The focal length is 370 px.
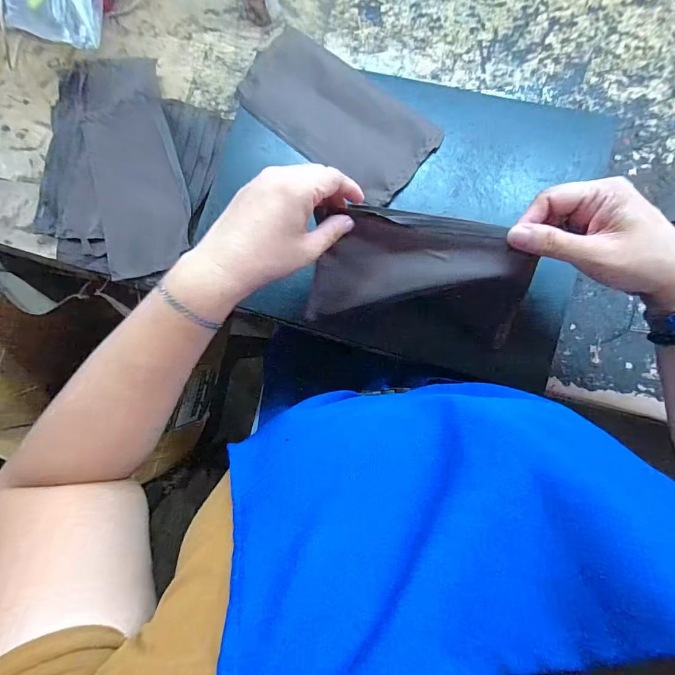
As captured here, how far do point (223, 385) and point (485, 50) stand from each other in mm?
816

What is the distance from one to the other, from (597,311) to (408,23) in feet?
1.322

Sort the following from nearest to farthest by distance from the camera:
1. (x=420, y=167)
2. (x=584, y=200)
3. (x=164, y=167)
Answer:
1. (x=584, y=200)
2. (x=420, y=167)
3. (x=164, y=167)

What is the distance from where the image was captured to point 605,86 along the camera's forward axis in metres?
0.406

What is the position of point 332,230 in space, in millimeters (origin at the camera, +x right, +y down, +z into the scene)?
(-4, -87, 298)

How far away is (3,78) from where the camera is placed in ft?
1.690

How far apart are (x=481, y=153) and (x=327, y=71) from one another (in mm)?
198

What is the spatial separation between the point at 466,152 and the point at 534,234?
0.607ft

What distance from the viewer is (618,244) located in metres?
0.243

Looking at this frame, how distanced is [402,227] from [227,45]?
38.7 centimetres

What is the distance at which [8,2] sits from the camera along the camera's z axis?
1.271 ft

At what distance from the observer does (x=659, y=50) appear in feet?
1.326

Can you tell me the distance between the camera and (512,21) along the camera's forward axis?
16.90 inches

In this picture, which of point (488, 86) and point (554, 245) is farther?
point (488, 86)

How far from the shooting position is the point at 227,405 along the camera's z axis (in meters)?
0.950

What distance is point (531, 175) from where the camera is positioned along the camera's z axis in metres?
0.383

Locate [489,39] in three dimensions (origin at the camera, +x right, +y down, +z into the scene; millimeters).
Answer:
(178, -348, 430)

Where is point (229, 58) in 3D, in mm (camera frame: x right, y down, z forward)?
(-139, -359, 474)

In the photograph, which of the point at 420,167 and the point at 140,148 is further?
the point at 140,148

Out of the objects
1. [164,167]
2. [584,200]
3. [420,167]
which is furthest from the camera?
[164,167]

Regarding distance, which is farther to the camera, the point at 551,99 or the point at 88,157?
the point at 88,157

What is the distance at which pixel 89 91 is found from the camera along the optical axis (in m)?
0.476

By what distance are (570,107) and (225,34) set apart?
0.432 m
